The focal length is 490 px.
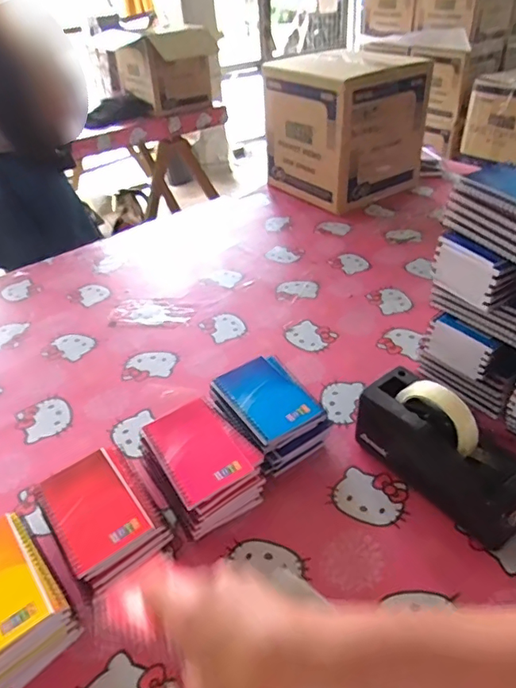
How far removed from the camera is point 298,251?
106.7 cm

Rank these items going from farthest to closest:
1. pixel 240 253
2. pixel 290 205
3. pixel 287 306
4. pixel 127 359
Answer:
pixel 290 205 > pixel 240 253 > pixel 287 306 > pixel 127 359

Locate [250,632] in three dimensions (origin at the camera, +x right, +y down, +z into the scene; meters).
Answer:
(-0.005, 0.174, 0.299)

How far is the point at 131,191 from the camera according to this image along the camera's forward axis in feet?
8.316

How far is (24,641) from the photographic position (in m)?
0.437

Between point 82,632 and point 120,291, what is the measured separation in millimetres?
638

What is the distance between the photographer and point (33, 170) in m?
1.628

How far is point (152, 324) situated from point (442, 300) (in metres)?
0.485

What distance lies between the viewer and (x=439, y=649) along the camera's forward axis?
28.8 centimetres

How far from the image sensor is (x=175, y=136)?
2.094 m

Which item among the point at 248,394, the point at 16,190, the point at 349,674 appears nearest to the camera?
the point at 349,674

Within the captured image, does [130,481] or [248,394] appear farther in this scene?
[248,394]

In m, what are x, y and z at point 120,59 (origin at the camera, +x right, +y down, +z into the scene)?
(-0.570, -1.174, 2.047)

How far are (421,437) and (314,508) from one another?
14.6cm

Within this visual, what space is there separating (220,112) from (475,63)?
1.098m

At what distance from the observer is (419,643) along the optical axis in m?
0.289

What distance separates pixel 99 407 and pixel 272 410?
279 millimetres

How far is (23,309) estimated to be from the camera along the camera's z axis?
0.943 m

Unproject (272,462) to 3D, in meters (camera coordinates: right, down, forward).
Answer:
(0.018, 0.142, 0.593)

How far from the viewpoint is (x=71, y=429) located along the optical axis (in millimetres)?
693

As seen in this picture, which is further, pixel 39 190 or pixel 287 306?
pixel 39 190

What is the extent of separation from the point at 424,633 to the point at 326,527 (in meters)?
0.262

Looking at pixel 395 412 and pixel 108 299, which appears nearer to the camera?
pixel 395 412
